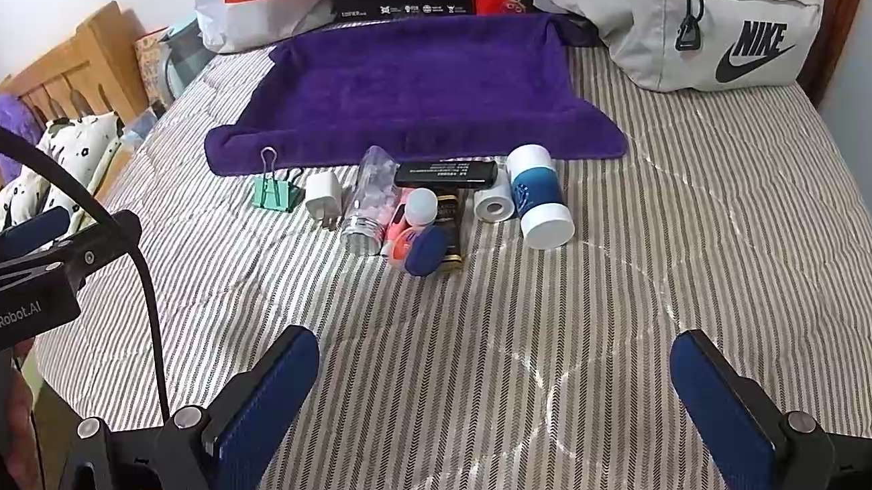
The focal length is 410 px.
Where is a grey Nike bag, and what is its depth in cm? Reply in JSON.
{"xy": [701, 7], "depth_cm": 32.3}
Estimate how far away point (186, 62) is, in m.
0.54
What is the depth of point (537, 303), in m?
0.27
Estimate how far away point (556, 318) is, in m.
0.26
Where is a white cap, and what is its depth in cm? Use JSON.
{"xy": [548, 225], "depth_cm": 27.3}
